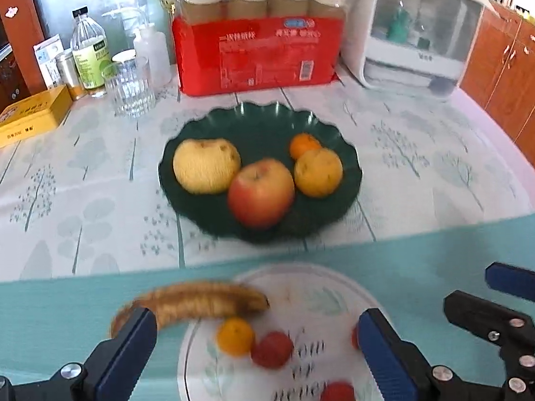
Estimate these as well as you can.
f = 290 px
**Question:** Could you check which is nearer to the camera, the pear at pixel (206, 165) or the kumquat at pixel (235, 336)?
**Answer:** The kumquat.

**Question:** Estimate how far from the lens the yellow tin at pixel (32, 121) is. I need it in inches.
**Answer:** 16.0 inches.

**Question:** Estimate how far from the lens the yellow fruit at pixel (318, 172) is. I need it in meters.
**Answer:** 0.296 meters.

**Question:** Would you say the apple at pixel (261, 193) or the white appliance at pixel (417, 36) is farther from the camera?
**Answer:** The white appliance.

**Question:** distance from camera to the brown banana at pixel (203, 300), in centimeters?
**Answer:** 23.5 centimeters.

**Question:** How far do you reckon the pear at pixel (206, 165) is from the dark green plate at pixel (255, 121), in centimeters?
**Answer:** 15.1 centimeters.

